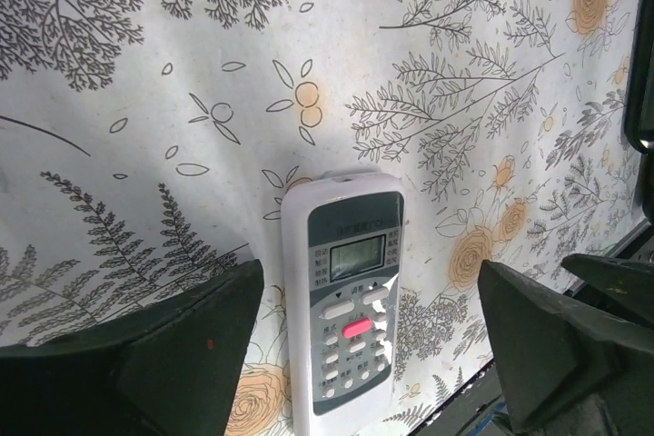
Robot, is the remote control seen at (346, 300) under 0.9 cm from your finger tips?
nope
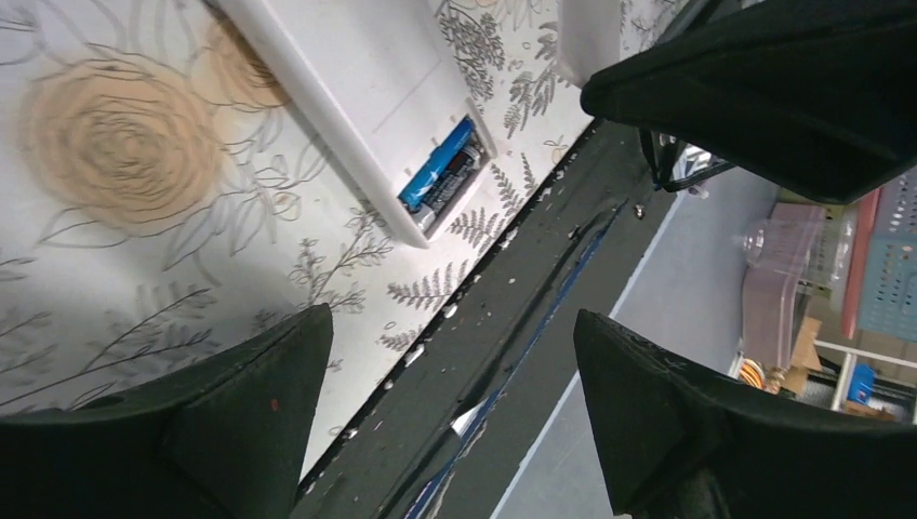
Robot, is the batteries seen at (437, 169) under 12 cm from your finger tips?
yep
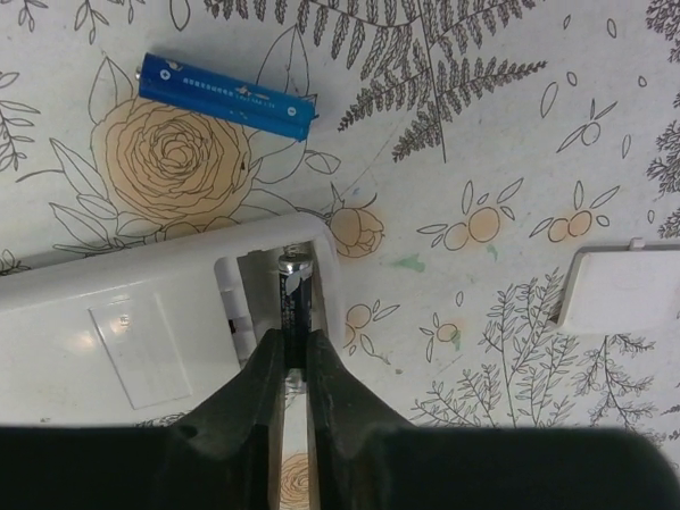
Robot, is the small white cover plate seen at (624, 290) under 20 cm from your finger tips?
yep
